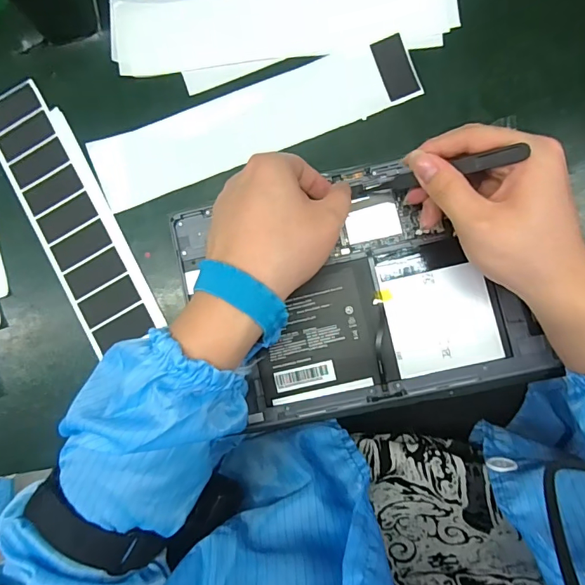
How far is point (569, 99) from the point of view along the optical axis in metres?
0.34

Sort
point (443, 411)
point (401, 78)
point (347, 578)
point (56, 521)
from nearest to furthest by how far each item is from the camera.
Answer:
point (347, 578) → point (56, 521) → point (401, 78) → point (443, 411)

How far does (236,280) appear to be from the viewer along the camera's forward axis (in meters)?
0.24

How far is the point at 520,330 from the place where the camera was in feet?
1.01

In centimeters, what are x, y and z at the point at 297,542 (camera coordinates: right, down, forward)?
(0.3, 15.1, 26.9)

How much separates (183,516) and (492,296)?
24.9 cm

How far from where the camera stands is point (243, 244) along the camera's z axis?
0.25m

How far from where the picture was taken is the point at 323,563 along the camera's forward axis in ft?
0.82

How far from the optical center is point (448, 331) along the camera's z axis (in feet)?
1.03

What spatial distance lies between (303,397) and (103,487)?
5.44 inches

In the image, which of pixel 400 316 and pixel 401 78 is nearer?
pixel 400 316

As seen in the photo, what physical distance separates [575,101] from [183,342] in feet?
1.12

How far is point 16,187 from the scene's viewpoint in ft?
1.22

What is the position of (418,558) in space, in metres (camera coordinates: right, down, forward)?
(0.078, 0.164, 0.274)

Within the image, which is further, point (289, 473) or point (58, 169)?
point (58, 169)

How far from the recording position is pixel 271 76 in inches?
14.08

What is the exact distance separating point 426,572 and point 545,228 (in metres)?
0.21

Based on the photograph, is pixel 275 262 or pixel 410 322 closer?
pixel 275 262

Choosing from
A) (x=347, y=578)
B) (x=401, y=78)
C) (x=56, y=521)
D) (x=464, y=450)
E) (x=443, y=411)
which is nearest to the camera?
(x=347, y=578)

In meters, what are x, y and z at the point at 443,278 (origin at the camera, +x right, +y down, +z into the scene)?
(0.107, -0.010, 0.314)

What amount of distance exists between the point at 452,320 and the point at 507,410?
211 mm

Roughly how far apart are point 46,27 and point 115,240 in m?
0.18

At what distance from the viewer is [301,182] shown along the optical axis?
304 mm
